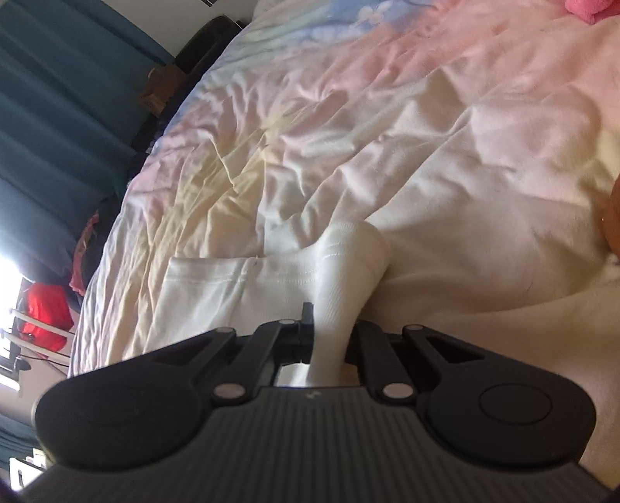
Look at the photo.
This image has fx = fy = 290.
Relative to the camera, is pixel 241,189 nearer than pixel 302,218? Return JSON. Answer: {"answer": false}
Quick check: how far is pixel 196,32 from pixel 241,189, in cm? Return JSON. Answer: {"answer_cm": 146.4}
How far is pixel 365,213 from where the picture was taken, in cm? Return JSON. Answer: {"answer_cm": 17.0}
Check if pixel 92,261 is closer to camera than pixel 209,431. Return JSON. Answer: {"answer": false}
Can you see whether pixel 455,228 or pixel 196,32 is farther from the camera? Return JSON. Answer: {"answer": "pixel 196,32"}
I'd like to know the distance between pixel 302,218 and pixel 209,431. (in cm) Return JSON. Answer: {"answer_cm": 16.0}
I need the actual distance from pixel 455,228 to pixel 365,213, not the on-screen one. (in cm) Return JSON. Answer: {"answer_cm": 5.6}
